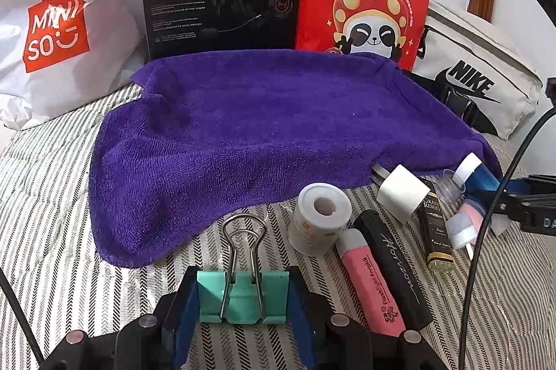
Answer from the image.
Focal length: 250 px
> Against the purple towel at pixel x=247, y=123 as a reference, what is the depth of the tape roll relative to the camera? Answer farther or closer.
Closer
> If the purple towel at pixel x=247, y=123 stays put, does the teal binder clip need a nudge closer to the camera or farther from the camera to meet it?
Farther
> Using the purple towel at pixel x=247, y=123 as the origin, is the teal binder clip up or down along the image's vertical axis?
Down
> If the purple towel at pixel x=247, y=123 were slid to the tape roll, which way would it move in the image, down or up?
Down
